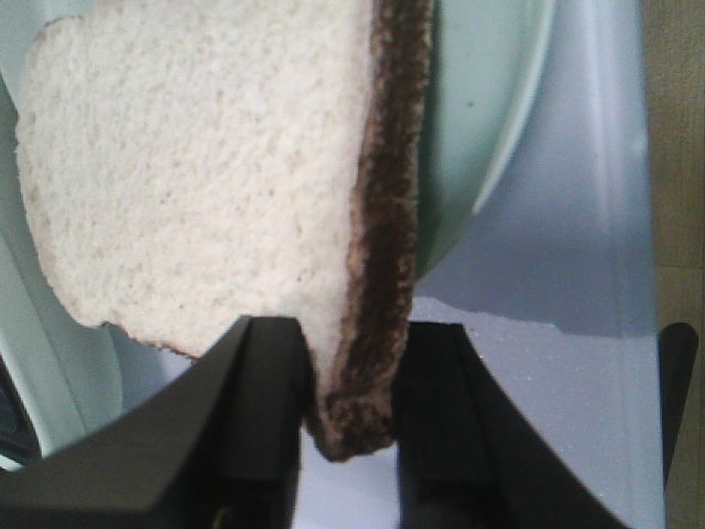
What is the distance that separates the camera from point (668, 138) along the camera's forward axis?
0.823 m

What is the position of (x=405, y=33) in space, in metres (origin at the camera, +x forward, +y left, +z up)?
(0.094, -0.009, 0.036)

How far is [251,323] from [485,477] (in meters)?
0.056

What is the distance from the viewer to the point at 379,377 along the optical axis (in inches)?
3.79

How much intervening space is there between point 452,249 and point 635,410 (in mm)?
61

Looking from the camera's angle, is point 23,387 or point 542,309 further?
point 23,387

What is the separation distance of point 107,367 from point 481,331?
153mm

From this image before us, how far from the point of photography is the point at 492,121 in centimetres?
12.3

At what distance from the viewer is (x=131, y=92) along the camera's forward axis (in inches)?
5.81

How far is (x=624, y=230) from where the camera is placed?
0.126 metres

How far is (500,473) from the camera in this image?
0.072 meters

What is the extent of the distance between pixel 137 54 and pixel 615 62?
0.116 meters

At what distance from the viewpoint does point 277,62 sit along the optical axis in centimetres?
11.7

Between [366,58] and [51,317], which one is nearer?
[366,58]

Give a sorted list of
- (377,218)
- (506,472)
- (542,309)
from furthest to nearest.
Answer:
(542,309) → (377,218) → (506,472)

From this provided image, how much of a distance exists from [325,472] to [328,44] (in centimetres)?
16.5

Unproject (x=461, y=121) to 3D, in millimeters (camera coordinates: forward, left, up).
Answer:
(127, -25, 28)

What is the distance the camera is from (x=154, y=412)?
0.255ft

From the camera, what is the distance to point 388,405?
97mm

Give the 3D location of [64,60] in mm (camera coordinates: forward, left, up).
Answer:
(161, 85, 53)

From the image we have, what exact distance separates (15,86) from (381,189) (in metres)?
0.159

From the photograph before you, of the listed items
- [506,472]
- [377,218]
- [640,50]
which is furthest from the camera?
[640,50]

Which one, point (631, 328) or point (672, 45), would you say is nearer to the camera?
point (631, 328)
